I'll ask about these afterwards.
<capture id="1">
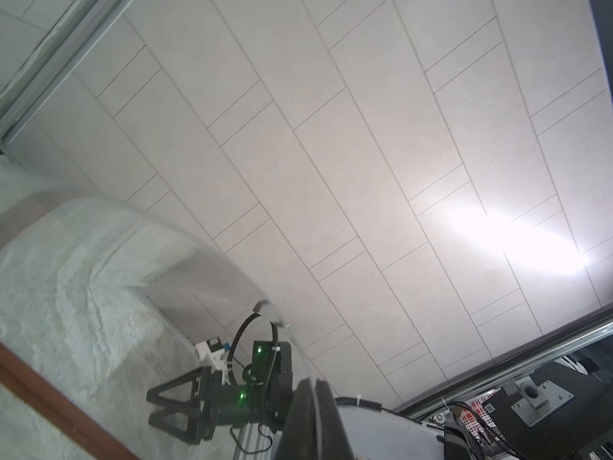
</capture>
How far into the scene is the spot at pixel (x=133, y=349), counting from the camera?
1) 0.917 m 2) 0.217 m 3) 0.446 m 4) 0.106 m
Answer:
3
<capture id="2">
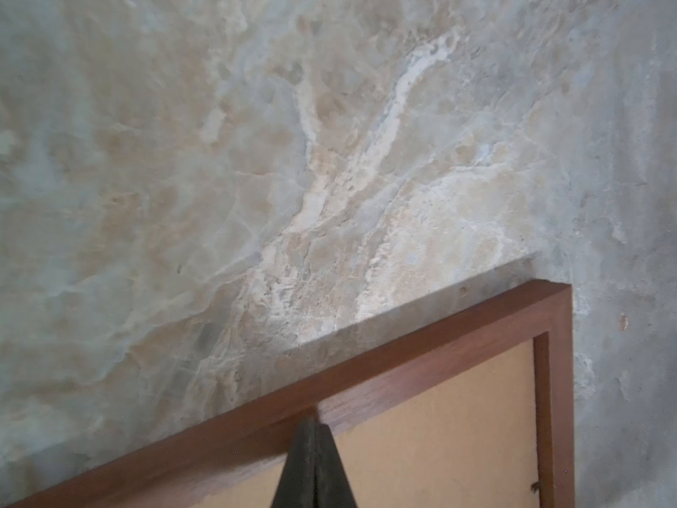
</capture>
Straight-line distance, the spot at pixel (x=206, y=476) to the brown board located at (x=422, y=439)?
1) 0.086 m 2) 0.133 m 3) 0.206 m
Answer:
1
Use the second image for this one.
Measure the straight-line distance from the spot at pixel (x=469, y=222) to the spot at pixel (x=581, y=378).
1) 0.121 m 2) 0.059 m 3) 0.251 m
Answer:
1
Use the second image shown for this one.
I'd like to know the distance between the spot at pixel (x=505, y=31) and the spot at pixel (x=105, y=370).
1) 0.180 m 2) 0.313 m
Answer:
1
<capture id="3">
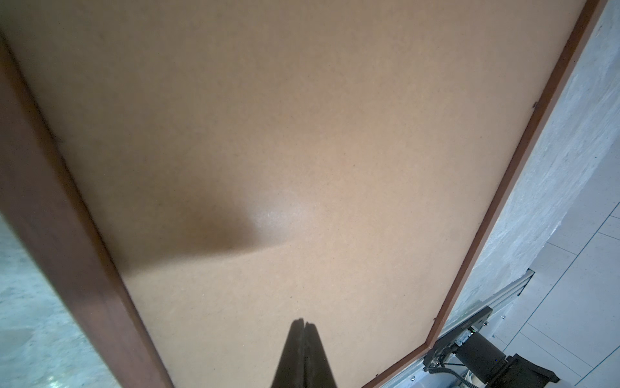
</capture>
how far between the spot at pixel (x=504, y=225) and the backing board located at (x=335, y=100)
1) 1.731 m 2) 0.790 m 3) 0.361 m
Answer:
3
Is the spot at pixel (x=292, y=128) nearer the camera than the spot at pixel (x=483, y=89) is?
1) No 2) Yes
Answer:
2
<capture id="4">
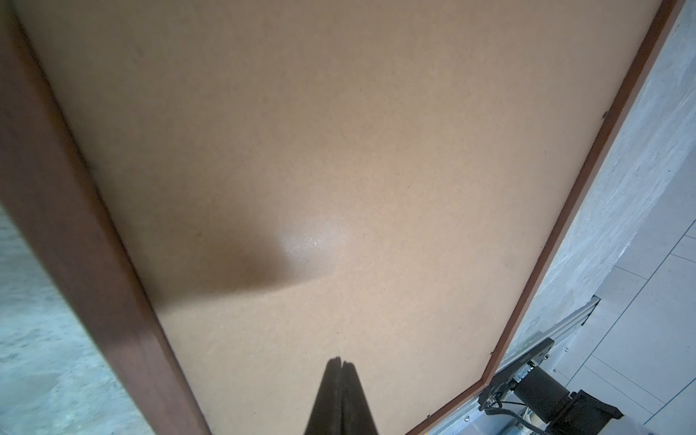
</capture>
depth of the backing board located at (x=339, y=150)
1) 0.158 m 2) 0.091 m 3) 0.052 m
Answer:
2
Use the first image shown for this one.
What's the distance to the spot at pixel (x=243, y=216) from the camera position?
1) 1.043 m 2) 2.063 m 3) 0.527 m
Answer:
3
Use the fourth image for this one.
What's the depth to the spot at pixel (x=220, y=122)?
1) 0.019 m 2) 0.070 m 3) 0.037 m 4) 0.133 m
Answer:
2
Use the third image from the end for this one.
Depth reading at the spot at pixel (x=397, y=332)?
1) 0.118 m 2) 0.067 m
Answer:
1
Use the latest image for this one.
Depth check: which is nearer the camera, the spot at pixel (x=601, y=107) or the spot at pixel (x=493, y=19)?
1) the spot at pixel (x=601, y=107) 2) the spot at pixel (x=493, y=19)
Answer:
2
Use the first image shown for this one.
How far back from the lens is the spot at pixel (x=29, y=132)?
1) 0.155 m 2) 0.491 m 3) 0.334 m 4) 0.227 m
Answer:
2
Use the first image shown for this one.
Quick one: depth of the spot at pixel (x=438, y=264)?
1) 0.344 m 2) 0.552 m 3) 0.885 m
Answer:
2
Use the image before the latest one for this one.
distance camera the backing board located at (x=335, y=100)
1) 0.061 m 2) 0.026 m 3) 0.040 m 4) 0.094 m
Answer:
4
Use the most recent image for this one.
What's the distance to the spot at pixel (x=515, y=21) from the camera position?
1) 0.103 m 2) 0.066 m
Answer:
1
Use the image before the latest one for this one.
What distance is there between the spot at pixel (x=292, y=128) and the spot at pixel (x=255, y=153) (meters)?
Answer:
0.018 m
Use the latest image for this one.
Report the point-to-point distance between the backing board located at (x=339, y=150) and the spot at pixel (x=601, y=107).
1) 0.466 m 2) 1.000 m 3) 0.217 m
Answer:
3
